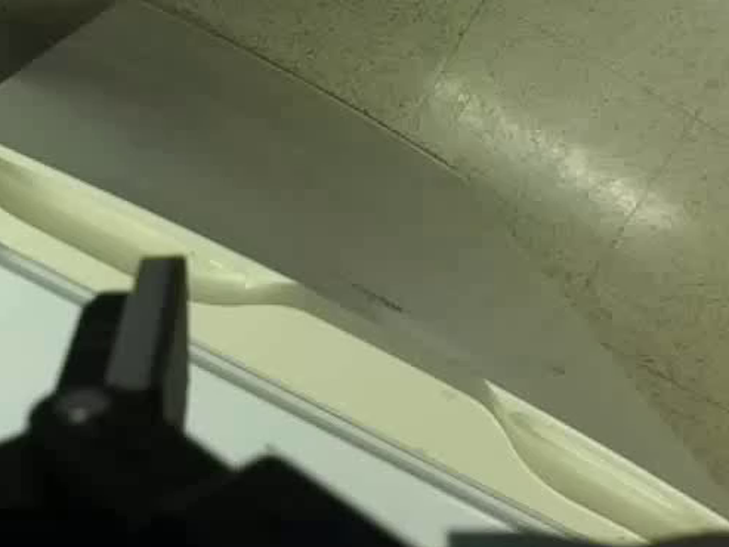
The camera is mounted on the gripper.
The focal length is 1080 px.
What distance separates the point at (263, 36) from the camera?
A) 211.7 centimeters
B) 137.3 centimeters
B) 137.3 centimeters
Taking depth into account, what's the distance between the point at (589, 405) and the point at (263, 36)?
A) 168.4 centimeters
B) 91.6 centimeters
B) 91.6 centimeters
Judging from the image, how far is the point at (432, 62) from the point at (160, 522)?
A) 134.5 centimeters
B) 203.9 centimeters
A) 134.5 centimeters
